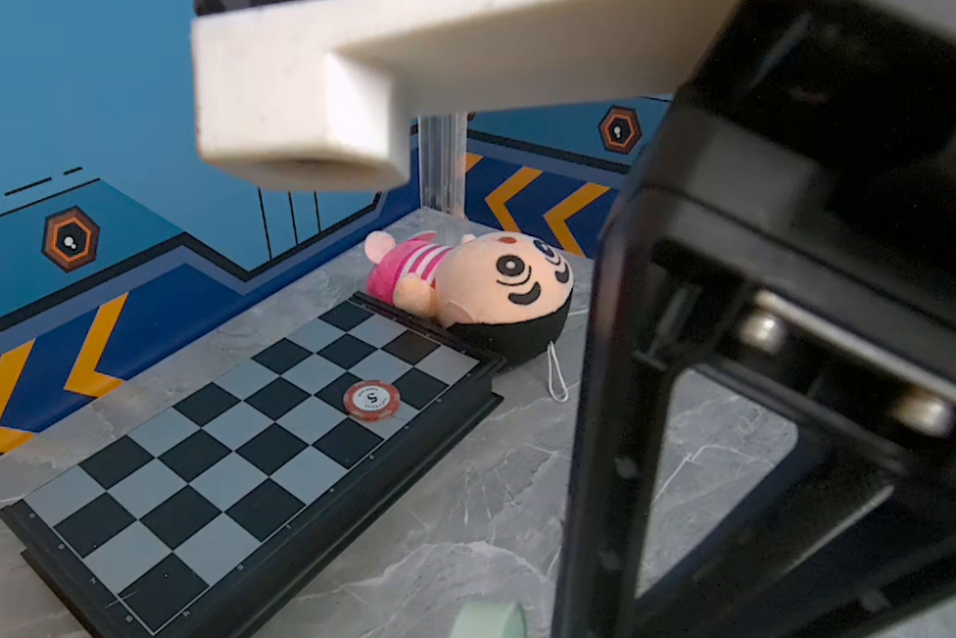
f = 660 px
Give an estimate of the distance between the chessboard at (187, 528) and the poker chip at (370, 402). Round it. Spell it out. Fifteen centimetres
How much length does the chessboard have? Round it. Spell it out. Thirty-one centimetres
